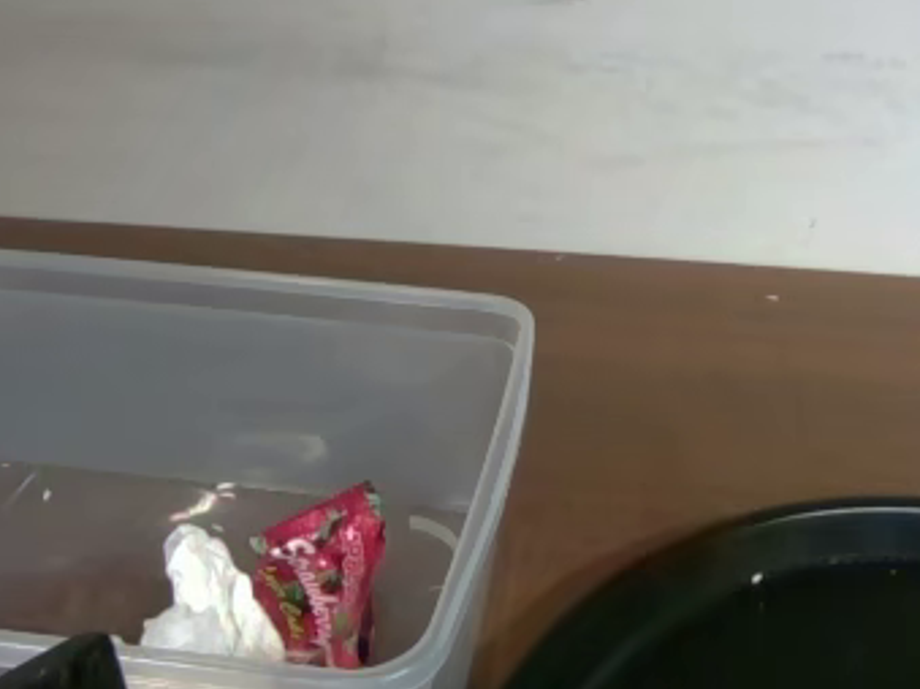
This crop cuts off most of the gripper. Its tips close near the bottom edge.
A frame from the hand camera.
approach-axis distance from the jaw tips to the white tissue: 0.14 m
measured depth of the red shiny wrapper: 0.32 m
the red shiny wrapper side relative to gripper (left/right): Left
